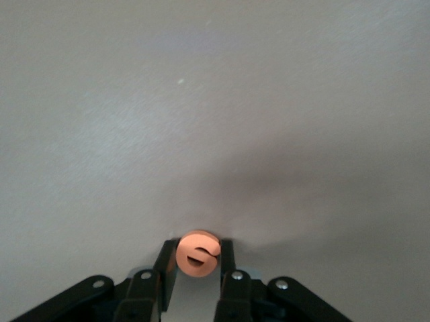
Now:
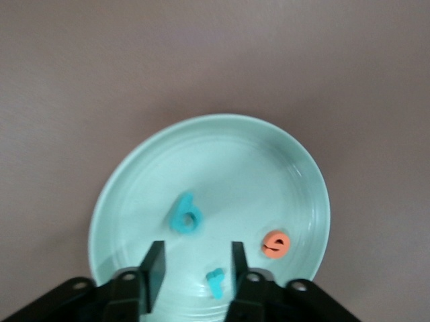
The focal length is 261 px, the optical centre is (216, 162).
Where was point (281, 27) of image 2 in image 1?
out of view
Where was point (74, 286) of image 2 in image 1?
on the gripper
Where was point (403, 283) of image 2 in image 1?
out of view
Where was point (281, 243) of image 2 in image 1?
out of view
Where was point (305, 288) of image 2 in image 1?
on the gripper
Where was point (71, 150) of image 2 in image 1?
out of view
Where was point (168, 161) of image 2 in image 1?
out of view
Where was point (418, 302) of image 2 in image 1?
out of view
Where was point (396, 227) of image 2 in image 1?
out of view
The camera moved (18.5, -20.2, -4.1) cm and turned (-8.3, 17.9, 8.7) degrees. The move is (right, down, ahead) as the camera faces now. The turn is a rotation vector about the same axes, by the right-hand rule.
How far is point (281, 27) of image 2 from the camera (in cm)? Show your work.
In image 1: out of view, so can't triangulate
Depth ~ 22.1 cm
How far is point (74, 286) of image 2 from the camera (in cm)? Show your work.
In image 1: it moves with the camera, so can't triangulate
Depth ~ 10.6 cm
